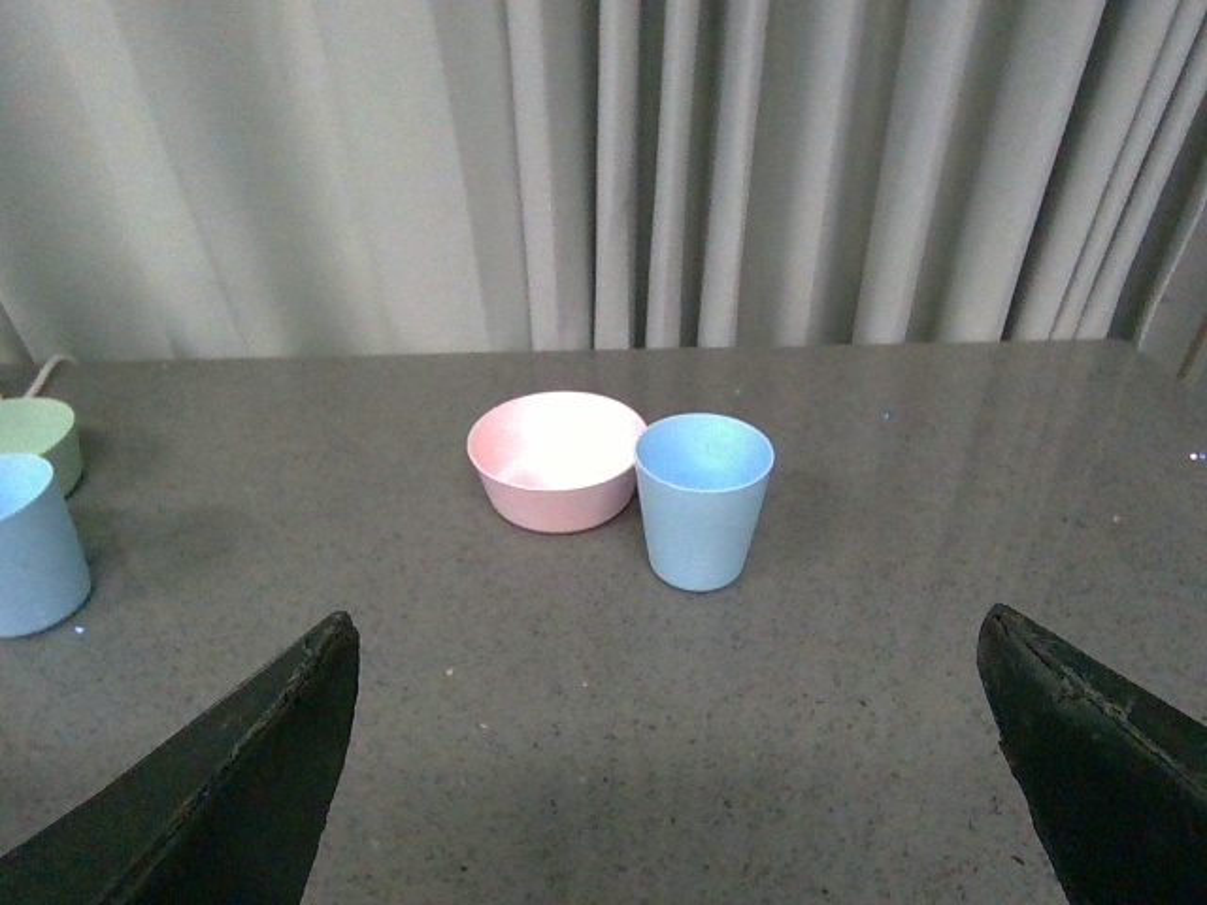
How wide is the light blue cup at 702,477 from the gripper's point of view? The width of the light blue cup at 702,477 is 0.068 metres.
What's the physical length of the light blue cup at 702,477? At full length, the light blue cup at 702,477 measures close to 0.103 metres.
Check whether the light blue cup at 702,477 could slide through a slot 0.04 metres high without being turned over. no
